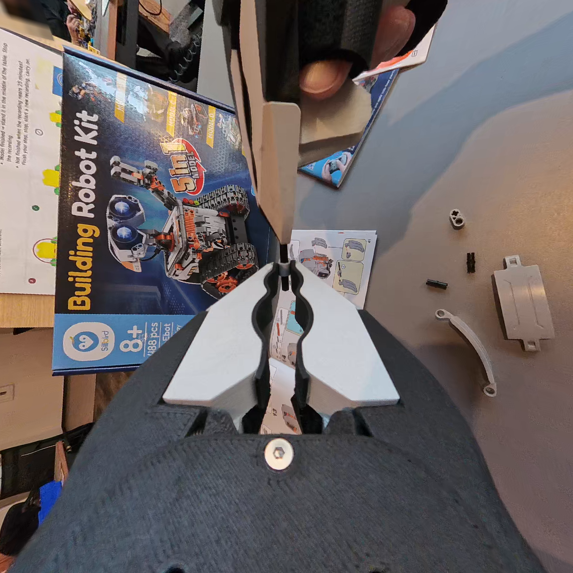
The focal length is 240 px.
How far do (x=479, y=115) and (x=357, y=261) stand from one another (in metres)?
0.16

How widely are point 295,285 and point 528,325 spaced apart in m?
0.17

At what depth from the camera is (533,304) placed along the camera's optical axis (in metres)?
0.17

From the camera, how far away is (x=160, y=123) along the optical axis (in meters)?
0.26

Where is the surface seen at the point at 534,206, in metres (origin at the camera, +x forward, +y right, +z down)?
(0.178, 0.184, -0.059)

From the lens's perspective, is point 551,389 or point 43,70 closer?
point 551,389

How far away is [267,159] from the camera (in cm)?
10.8

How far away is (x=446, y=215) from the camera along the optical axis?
0.21m

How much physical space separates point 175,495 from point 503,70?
1.051ft

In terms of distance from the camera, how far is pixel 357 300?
0.875ft

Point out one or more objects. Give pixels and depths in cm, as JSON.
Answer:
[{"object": "blue robot-kit box", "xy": [139, 217], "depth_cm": 26.3}, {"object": "grey panel", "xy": [520, 300], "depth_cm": 17.1}, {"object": "small grey connector", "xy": [285, 269], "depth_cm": 14.1}, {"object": "grey curved beam", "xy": [473, 341], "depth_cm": 18.2}, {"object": "open instruction booklet", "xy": [341, 263], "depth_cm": 28.0}]

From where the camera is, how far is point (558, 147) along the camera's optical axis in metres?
0.17

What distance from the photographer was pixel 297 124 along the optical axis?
0.10 metres

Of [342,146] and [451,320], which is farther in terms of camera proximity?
[451,320]

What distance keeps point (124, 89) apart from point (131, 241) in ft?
0.51

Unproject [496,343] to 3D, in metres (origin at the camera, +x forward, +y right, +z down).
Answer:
(0.191, 0.167, 0.046)

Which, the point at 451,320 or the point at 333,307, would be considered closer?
the point at 333,307

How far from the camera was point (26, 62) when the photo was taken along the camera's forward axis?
26.5 centimetres
